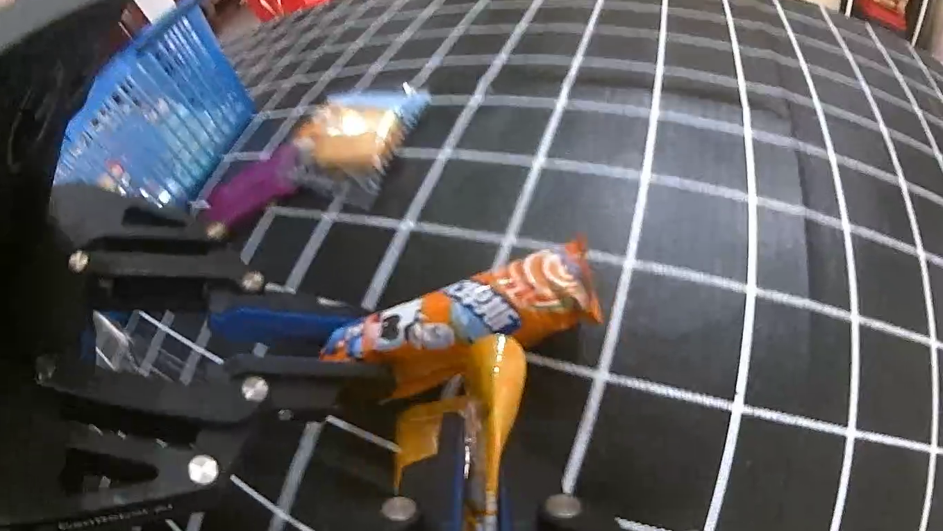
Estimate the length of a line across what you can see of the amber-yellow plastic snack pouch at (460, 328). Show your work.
Actual size ≈ 6.9 cm
Edge pixels: (372, 362), (591, 279)
Size in the image = √((591 − 372)² + (362 − 279)²) = 234 px
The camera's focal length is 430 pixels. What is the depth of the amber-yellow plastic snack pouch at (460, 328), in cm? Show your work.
Depth = focal length × actual size / size in the image = 430 × 6.9 / 234 = 12.7 cm
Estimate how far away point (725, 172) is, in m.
0.161
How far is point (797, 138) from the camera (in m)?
0.159
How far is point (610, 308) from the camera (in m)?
0.150
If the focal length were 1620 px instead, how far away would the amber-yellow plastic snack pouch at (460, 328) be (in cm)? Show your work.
Depth = focal length × actual size / size in the image = 1620 × 6.9 / 234 = 47.8 cm
